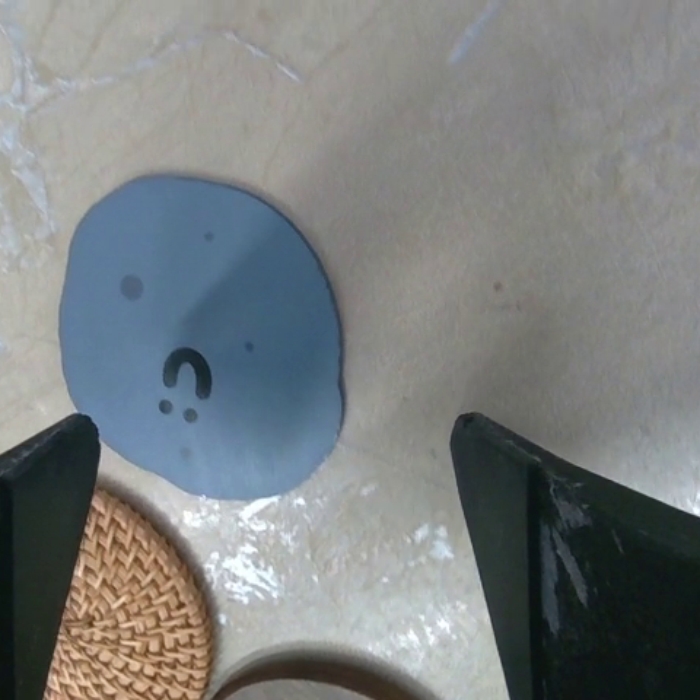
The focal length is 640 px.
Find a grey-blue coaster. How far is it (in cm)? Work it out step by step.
Position in the image: (204, 336)
Endpoints: (201, 180), (201, 496)
Span in pixels = 496 − 180 = 316 px
Physical span ≈ 8.6 cm
Depth = focal length × physical span / span in pixels = 640 × 8.6 / 316 = 17.4 cm
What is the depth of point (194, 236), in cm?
16.0
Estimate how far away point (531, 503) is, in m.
0.103
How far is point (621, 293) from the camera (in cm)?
13.5
